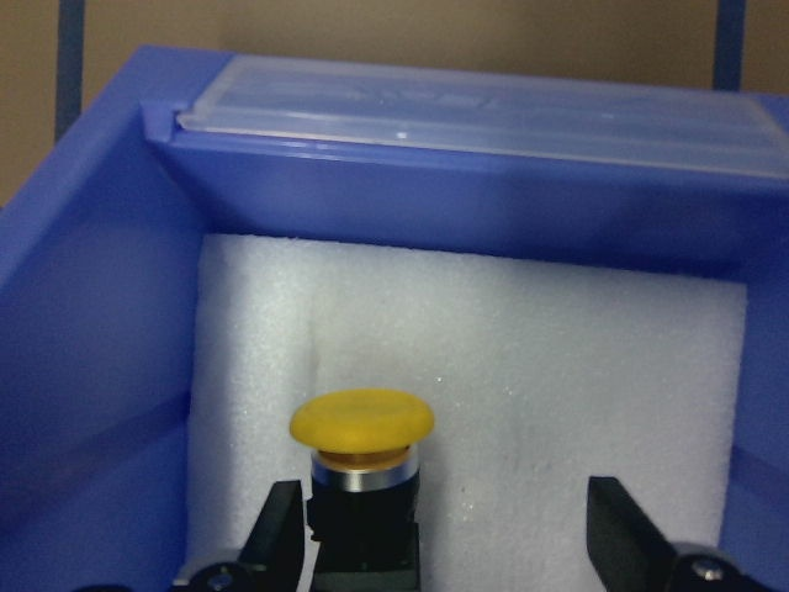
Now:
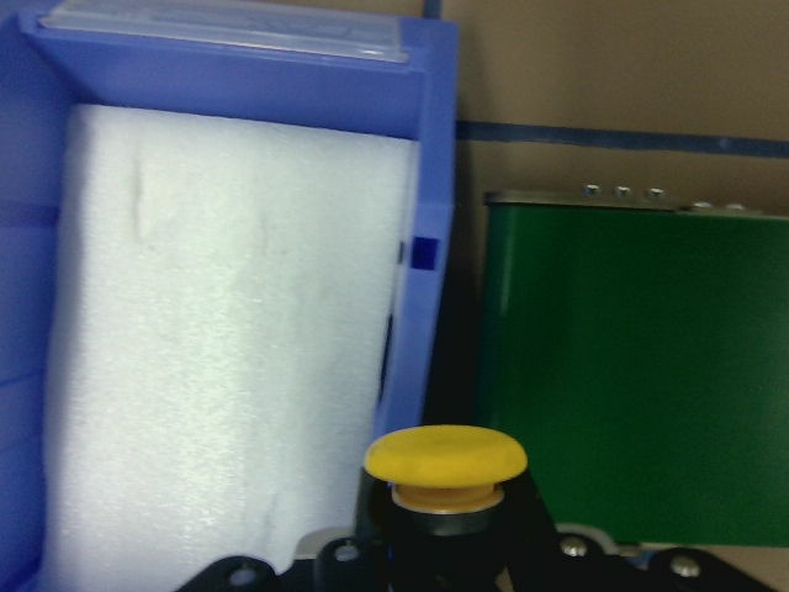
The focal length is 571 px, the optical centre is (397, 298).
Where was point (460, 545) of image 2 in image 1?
moved
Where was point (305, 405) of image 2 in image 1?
out of view
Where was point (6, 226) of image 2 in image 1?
[123, 457]
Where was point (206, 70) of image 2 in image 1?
[447, 193]
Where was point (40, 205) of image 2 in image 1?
[166, 401]
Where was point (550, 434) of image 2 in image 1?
out of view
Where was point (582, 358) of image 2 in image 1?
out of view
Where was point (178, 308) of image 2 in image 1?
hidden
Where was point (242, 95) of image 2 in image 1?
[489, 224]
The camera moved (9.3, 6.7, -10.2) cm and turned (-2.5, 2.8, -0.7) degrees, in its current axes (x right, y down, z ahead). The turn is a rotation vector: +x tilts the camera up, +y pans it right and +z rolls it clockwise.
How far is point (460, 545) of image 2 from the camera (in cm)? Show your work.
Same point in image 1: it moved, so can't triangulate
Estimated depth ≈ 12.8 cm
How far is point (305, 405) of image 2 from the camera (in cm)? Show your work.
Same point in image 1: out of view, so can't triangulate
Estimated depth ≈ 29.0 cm
